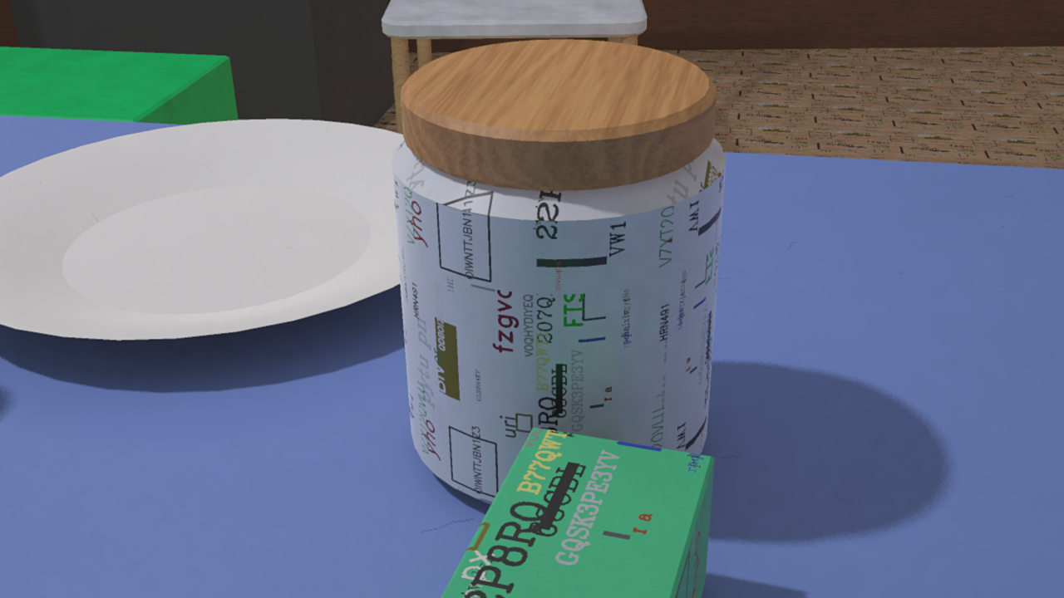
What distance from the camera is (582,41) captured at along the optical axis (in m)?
0.328

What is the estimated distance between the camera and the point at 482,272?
0.278 m

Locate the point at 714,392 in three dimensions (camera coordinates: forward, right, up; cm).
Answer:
(36.9, 5.8, -3.0)

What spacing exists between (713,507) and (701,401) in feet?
0.095

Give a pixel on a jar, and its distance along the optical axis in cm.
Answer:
(556, 251), 27.1 cm

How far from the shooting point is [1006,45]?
3346mm

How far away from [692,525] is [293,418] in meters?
0.154

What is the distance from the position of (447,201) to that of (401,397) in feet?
0.360

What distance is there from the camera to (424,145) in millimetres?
280

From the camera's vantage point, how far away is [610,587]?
232 millimetres

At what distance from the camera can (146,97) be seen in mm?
1501

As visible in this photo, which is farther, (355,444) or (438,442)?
(355,444)

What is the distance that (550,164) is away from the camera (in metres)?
0.264

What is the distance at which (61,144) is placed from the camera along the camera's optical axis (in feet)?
1.902

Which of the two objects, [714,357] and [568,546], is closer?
[568,546]

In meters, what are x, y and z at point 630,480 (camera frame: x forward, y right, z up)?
(0.264, 0.022, -0.041)

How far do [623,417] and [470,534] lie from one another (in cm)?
5.3
